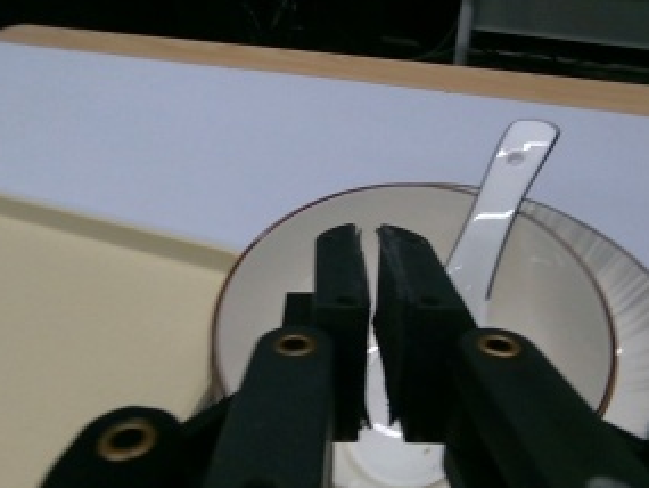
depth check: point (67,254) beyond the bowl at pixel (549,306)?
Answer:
Yes
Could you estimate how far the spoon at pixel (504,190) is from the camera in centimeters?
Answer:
Close to 17.2 centimetres.
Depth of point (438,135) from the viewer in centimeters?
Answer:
It's 34.6 centimetres away.
